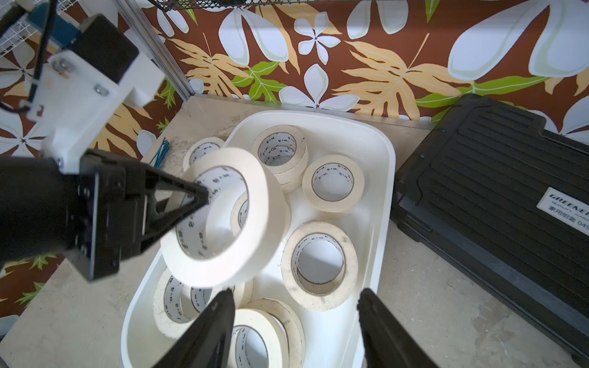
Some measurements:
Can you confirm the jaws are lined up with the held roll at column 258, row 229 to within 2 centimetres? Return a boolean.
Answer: False
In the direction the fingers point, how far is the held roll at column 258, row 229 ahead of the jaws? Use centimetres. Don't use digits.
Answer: Six centimetres
